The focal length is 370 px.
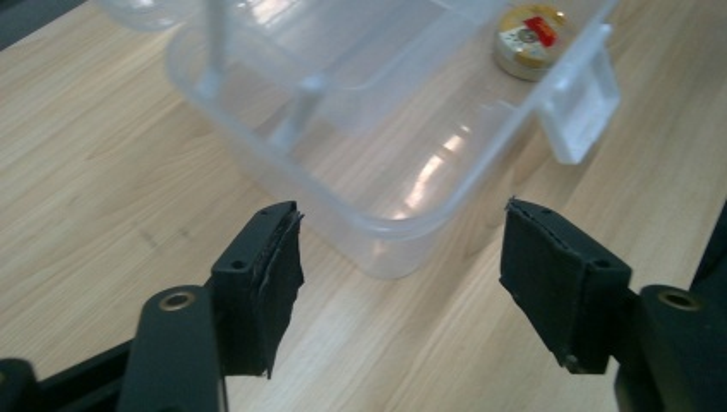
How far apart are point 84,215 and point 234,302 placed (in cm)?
28.0

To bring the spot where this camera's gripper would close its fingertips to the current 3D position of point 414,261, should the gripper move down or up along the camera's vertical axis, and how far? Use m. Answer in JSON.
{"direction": "down", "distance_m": 0.031}

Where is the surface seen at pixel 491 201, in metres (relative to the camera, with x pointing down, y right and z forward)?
(-0.003, 0.094, 0.276)

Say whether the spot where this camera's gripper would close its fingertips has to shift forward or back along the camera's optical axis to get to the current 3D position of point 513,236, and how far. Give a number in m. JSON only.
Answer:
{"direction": "back", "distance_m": 0.019}

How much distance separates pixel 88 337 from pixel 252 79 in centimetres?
23.6

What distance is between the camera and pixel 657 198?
27.4 cm

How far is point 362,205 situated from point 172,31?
27.7cm

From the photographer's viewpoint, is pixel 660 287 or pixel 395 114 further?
pixel 395 114

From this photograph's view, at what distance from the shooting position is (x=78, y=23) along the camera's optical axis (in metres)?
0.380

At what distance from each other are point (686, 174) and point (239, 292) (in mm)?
345

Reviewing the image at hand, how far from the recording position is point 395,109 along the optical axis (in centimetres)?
31.7

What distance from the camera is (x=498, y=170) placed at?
11.33 inches

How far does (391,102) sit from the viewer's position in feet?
1.051

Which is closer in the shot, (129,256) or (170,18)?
(129,256)

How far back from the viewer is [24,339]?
0.241m

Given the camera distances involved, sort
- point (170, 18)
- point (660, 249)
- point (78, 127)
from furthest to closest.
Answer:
1. point (170, 18)
2. point (78, 127)
3. point (660, 249)

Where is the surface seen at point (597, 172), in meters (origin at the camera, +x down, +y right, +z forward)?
(-0.026, 0.180, 0.285)

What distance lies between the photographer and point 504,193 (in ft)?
0.914

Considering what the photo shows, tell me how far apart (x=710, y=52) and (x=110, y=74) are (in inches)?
21.69

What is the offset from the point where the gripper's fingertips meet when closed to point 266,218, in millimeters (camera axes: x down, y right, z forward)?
(-4, -33, -23)

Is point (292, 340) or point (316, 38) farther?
point (316, 38)

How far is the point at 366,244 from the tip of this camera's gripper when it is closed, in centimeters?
15.1

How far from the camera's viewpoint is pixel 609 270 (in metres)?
0.067

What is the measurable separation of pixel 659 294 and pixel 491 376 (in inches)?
7.27

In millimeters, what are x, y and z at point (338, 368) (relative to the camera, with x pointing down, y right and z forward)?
(100, -16, 228)

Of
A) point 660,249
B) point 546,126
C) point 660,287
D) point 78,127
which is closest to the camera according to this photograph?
point 660,287

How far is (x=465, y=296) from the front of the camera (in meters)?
0.246
